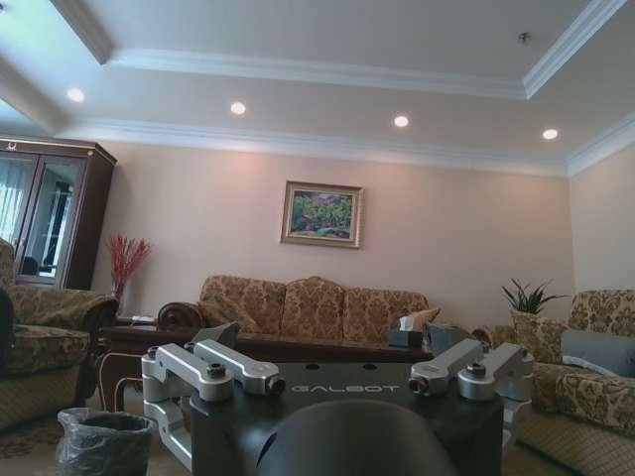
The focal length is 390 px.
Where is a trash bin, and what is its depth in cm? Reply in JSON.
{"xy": [105, 440], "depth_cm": 100.7}
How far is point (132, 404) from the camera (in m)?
2.246
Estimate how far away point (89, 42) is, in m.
2.888
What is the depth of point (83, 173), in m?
3.513
